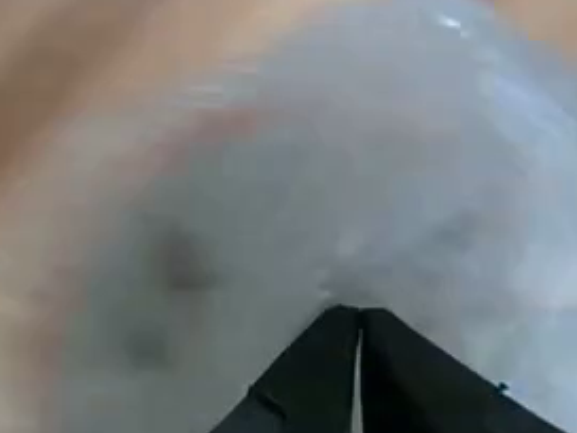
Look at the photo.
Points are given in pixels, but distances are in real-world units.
[INFO] d(the point at 338,253, the point at 446,43): 4 inches.
[INFO] the point at 187,372 vs the point at 527,264 nearer: The point at 187,372.
[INFO] farther from lens, the point at 573,11 or the point at 338,253: The point at 573,11.
[INFO] depth of the point at 185,94: 9 inches.
[INFO] Euclidean the point at 573,11–the point at 310,117: 6 inches.
[INFO] distance camera to the point at 446,43: 10 inches.
[INFO] straight-line distance the point at 185,94 to the point at 187,372: 3 inches.
[INFO] the point at 310,117 depth from viewpoint: 9 inches.
